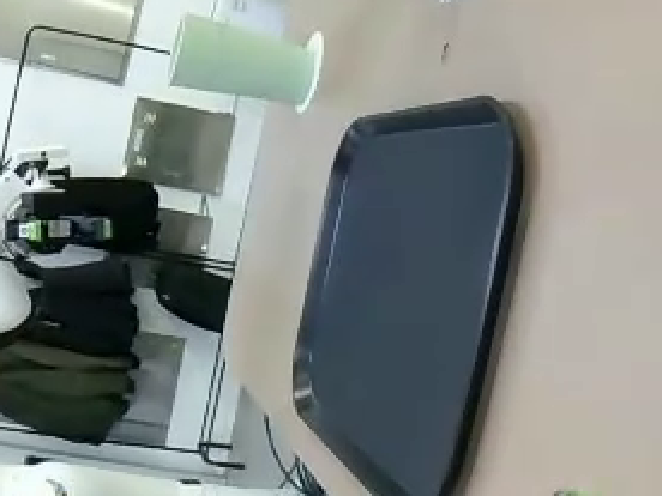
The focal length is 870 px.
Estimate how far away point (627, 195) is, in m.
0.379
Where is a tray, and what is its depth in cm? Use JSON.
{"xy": [425, 185], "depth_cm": 60.0}
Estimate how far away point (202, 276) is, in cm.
431.7
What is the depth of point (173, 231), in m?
4.421
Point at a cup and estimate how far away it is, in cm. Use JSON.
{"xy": [219, 56], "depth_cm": 92.3}
